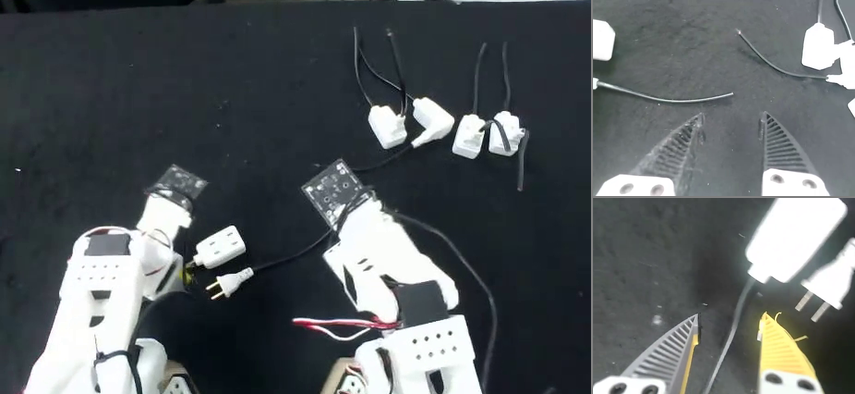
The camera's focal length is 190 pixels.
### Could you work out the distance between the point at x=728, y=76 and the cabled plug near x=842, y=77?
About 5.8 inches

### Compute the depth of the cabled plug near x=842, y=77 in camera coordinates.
About 9.2 inches

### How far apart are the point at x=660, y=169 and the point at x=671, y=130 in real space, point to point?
About 3.9 inches

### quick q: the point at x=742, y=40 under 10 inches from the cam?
Yes

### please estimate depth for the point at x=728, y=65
About 8.1 inches

